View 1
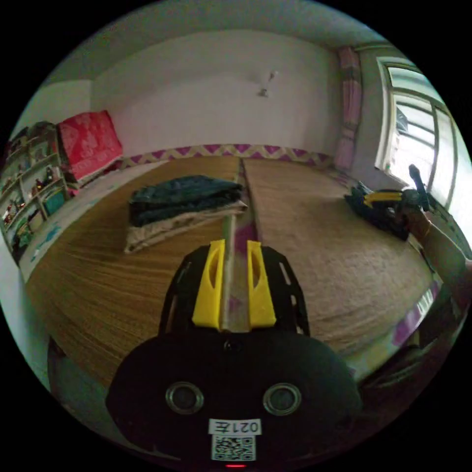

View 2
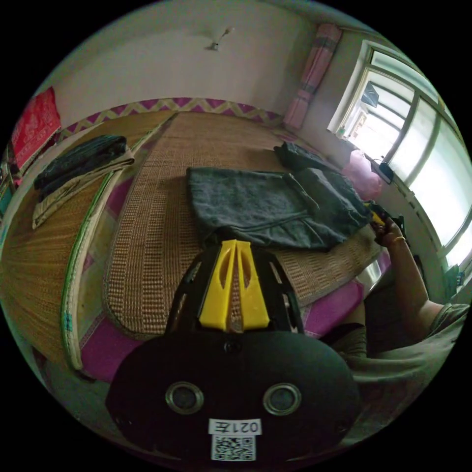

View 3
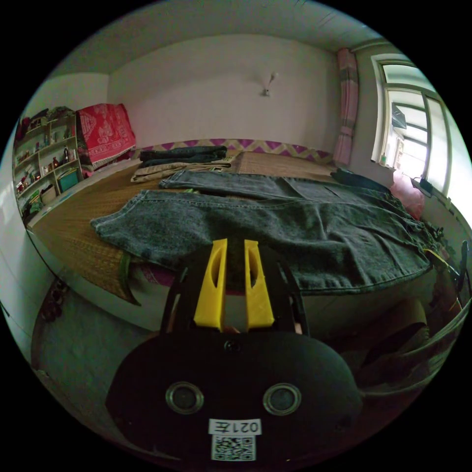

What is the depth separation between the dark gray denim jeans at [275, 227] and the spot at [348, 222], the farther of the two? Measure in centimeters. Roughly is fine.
My estimate is 4 cm.
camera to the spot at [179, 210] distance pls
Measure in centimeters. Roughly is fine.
The spot at [179, 210] sits about 28 cm away.
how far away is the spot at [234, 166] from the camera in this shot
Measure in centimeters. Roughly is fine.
Its depth is about 73 cm.
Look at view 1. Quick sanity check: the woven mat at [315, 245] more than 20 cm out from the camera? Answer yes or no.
yes
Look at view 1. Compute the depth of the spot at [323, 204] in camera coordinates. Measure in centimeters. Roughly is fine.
Its depth is about 71 cm.
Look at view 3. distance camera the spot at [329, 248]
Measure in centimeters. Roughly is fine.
Somewhere near 22 cm.
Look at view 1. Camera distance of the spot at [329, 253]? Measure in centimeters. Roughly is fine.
That's 43 cm.
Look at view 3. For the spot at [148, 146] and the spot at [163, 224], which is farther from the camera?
The spot at [148, 146] is the more distant one.
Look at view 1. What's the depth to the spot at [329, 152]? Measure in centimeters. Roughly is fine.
About 165 cm.
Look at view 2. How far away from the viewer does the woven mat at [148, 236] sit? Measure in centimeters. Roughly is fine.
Roughly 26 cm from the viewpoint.
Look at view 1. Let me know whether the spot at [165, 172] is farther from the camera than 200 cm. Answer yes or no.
no
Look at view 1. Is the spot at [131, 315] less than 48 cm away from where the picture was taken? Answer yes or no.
yes
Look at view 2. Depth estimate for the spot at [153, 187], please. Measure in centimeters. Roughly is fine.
Roughly 35 cm.
